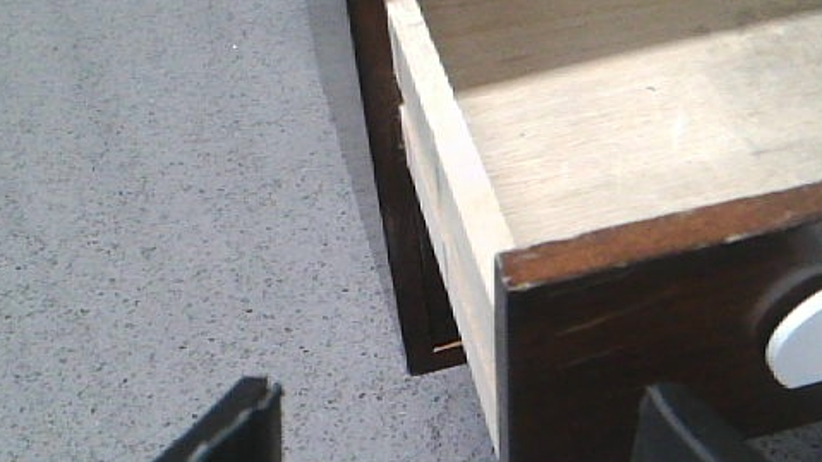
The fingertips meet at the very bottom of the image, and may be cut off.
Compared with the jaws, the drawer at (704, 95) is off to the right.
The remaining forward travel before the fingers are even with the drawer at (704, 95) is 188 millimeters.
